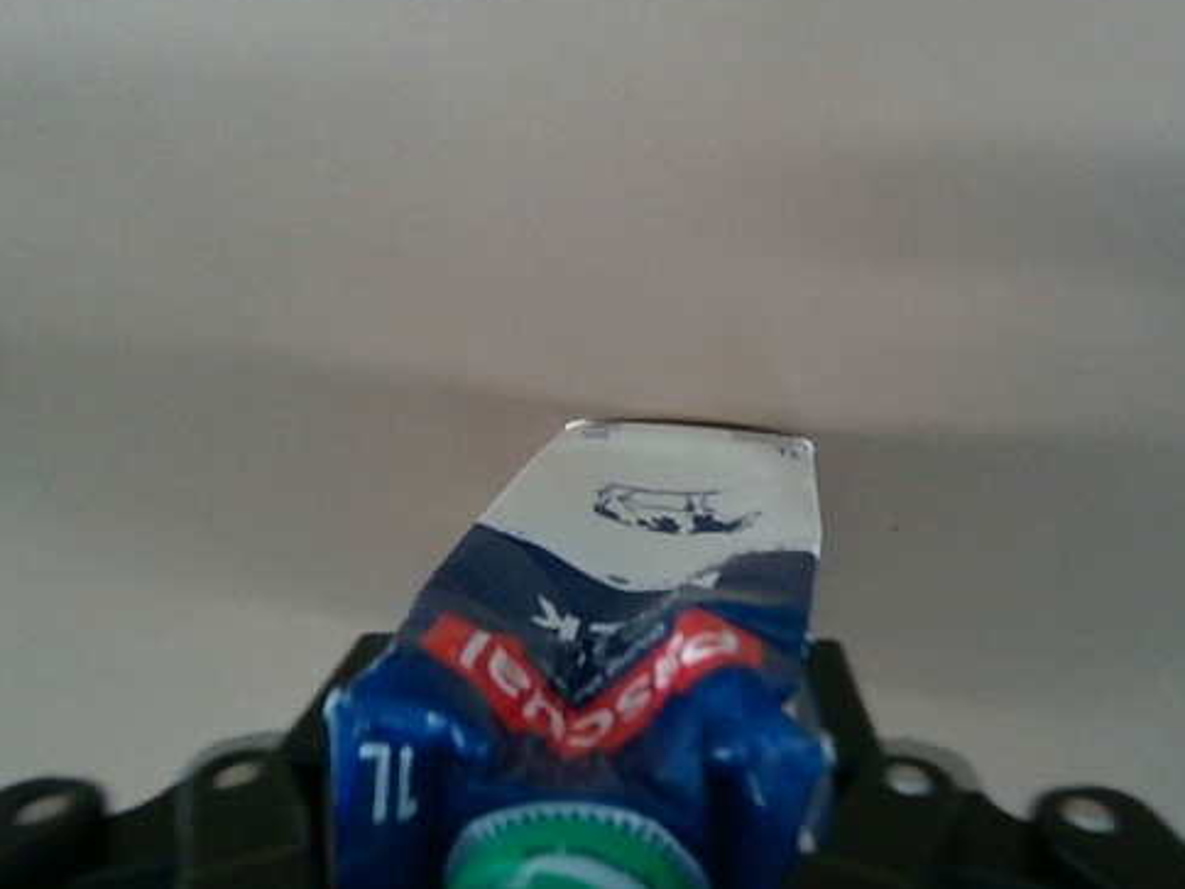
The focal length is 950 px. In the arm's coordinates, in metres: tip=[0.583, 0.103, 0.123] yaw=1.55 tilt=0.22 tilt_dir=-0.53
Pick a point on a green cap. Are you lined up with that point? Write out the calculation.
Green cap: pixel (547, 860)
Where the gripper would land: (616, 647)
Error right in the picture ≈ -0.001 m
Error up in the picture ≈ 0.005 m (measured parallel to the ground, though from here the point appears below the landing spot)
Picture right, in the arm's axes = (cos(yaw), sin(yaw)) = (cos(1.55), sin(1.55)) = (0.021, 1.000)
Picture up, in the arm's axes = (-sin(yaw), cos(yaw)) = (-1.000, 0.021)
Move = error right * picture right + error up * picture up = -0.001 * (0.021, 1.000) + 0.005 * (-1.000, 0.021) = (-0.005, -0.001) m
New position = tip + move = (0.583, 0.103) + (-0.005, -0.001) = (0.578, 0.102) m
Distance to move = sqrt((-0.005)^2 + (-0.001)^2) = 0.005 m
Lined up (within 0.02 m)? 0.005 < 0.02, so yes
